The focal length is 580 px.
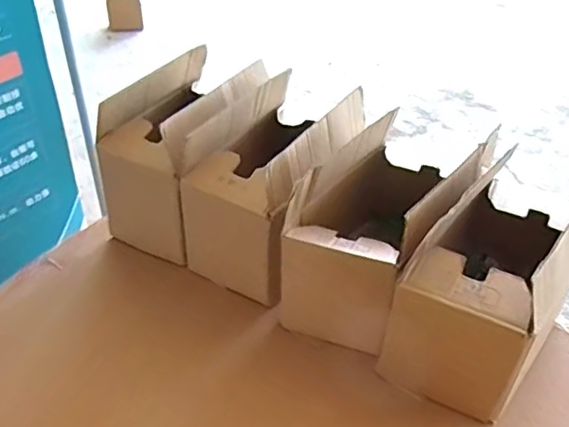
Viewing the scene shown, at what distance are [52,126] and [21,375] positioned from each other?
49.4 cm

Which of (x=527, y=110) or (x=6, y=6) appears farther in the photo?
(x=527, y=110)

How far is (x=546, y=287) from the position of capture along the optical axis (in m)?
0.528

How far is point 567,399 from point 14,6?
92.6cm

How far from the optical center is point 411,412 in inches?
25.67

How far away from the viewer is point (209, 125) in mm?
684

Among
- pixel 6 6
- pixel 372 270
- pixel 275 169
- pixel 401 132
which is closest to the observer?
pixel 275 169

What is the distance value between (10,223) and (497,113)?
2161 mm

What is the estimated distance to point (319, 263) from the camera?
2.378ft

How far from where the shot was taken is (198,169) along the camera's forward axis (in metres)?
0.697

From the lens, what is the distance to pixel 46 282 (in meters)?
0.766

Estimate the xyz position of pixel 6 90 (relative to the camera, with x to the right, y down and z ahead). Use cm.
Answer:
(-44.6, -19.7, 92.5)

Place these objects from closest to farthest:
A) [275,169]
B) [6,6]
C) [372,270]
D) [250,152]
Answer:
[275,169]
[372,270]
[250,152]
[6,6]

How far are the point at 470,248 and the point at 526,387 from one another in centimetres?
17.5

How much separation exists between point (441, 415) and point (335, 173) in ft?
0.977

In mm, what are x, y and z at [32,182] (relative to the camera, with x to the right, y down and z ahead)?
(-449, -55, 1026)

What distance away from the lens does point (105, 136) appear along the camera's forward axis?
2.418 feet

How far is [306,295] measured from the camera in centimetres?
72.8

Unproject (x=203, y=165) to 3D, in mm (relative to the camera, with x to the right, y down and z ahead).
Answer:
(-97, -58, 698)

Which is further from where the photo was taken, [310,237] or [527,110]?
[527,110]

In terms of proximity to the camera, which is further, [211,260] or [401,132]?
[401,132]

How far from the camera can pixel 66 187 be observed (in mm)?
1091

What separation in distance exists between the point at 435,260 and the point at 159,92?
443 millimetres
